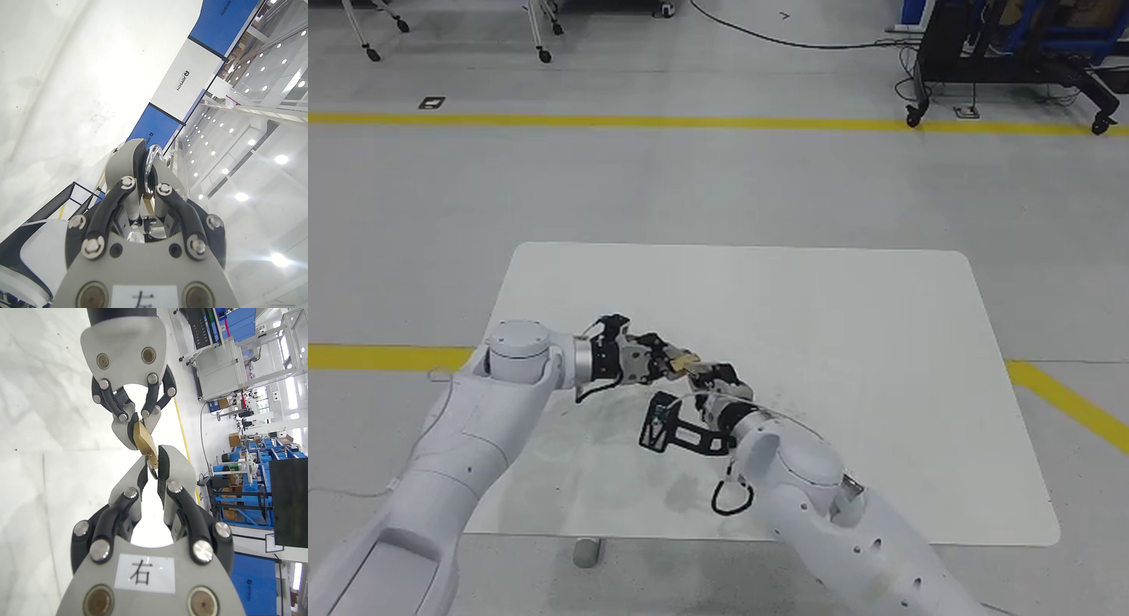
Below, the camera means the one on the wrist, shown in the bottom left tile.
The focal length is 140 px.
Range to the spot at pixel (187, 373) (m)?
2.69m

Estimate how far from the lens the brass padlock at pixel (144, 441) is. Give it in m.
0.14m

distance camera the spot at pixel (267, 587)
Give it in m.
2.30m

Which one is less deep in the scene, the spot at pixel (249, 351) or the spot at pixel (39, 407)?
The spot at pixel (39, 407)

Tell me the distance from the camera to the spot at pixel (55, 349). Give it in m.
0.19m

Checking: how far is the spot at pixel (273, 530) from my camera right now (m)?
2.52m

